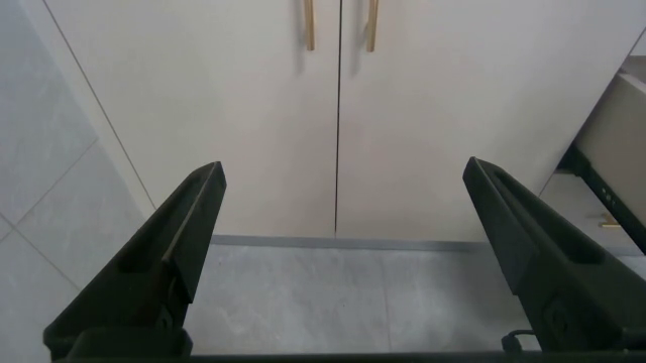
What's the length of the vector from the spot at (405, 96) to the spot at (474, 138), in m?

Approximately 0.151 metres.

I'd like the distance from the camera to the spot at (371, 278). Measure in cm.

The depth is 80.9 centimetres.

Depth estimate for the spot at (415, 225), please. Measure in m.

Depth: 0.716 metres.

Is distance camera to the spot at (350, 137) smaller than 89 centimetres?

yep

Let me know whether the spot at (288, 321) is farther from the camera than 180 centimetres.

nope

